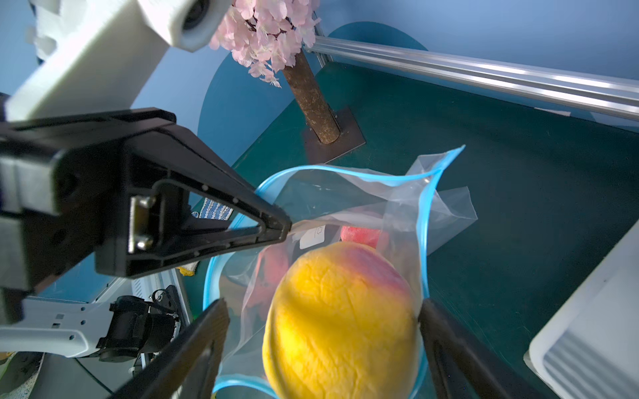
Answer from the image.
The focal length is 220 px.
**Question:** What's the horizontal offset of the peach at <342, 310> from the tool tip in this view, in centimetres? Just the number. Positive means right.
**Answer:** 0.9

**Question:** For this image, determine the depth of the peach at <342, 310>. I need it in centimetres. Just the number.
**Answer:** 8.9

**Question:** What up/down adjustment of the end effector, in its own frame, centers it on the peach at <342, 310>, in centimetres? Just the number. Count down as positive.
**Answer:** -0.7

